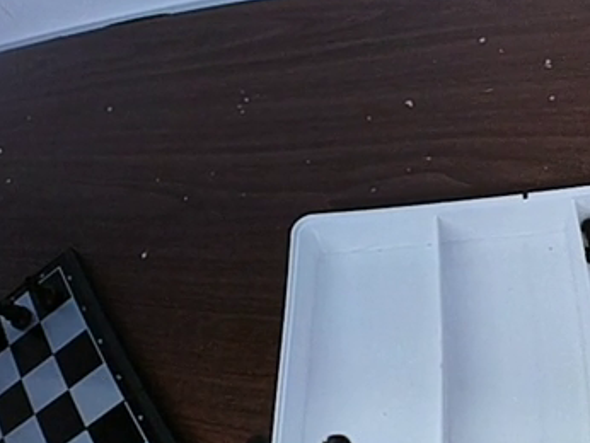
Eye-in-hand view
Between point [166, 297] and point [381, 418], the one more in the foreground is point [381, 418].
Between point [338, 198] and point [31, 198], the one more in the foreground is point [338, 198].
Between point [404, 217] and point [365, 178], the one more in the foreground is point [404, 217].
